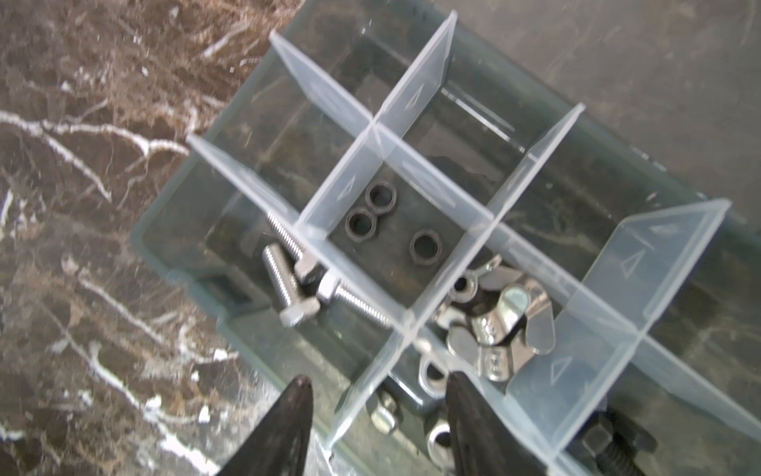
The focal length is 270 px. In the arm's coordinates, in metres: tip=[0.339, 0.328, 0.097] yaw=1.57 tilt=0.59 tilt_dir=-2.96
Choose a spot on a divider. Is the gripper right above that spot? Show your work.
Divider: pixel (383, 366)
Spot straight below the gripper: (384, 362)
Error right in the image ≈ -0.001 m
Error up in the image ≈ -0.003 m
Image right, in the arm's axes = (cos(yaw), sin(yaw)) = (cos(1.57), sin(1.57)) = (0.001, 1.000)
Image up, in the arm's axes = (-sin(yaw), cos(yaw)) = (-1.000, 0.001)
Move = error right × image right + error up × image up = -0.001 × (0.001, 1.000) + (-0.003) × (-1.000, 0.001) = (0.003, -0.001) m
New position = tip + move = (0.339, 0.328) + (0.003, -0.001) = (0.342, 0.327) m
Length of the move = √(0.003² + (-0.001)²) = 0.003 m
Lined up (within 0.02 m)? 0.003 < 0.02, so yes
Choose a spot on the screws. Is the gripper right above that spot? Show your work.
Screws: pixel (287, 287)
Spot straight below the gripper: (384, 362)
Error right in the image ≈ -0.064 m
Error up in the image ≈ 0.028 m
Image right, in the arm's axes = (cos(yaw), sin(yaw)) = (cos(1.57), sin(1.57)) = (0.001, 1.000)
Image up, in the arm's axes = (-sin(yaw), cos(yaw)) = (-1.000, 0.001)
Move = error right × image right + error up × image up = -0.064 × (0.001, 1.000) + 0.028 × (-1.000, 0.001) = (-0.028, -0.064) m
New position = tip + move = (0.339, 0.328) + (-0.028, -0.064) = (0.311, 0.264) m
Length of the move = √((-0.028)² + (-0.064)²) = 0.070 m
Lined up (within 0.02 m)? 0.070 ≥ 0.02, so no
